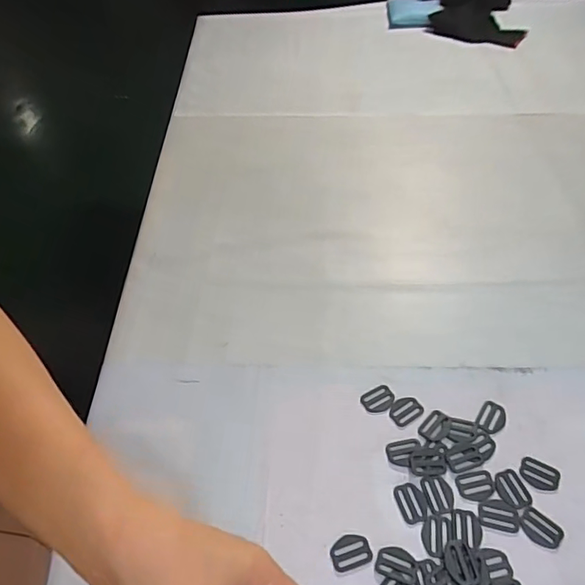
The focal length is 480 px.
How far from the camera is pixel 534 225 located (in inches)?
24.61

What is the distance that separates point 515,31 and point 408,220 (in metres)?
0.49

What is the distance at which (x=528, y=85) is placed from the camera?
766 millimetres

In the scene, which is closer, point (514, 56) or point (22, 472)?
point (22, 472)

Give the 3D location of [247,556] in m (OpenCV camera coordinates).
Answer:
(-0.023, 0.136, 0.246)

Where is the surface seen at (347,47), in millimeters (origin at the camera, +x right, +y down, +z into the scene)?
(98, -438, 855)

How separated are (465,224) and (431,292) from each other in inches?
5.24

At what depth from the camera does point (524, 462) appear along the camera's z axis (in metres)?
0.43

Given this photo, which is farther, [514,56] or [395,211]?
[514,56]

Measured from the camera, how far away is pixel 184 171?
0.80 m

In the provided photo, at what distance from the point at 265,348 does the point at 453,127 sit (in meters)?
0.50

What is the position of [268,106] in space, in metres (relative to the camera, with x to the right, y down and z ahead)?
(-0.040, -0.311, 0.800)

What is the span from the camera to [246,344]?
1.717 feet

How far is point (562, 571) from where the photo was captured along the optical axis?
1.227ft

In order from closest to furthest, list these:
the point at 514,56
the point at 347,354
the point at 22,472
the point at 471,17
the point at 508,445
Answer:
1. the point at 22,472
2. the point at 508,445
3. the point at 347,354
4. the point at 514,56
5. the point at 471,17

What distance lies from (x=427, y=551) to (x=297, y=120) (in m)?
0.66

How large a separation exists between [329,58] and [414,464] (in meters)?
0.73

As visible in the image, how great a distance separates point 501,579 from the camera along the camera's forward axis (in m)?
0.37

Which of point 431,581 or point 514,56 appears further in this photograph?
point 514,56

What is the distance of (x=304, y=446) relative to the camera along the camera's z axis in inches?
17.39

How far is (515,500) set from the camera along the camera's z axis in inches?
16.09

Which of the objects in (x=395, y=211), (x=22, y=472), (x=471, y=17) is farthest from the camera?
(x=471, y=17)

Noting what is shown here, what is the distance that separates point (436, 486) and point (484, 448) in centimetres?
5.9
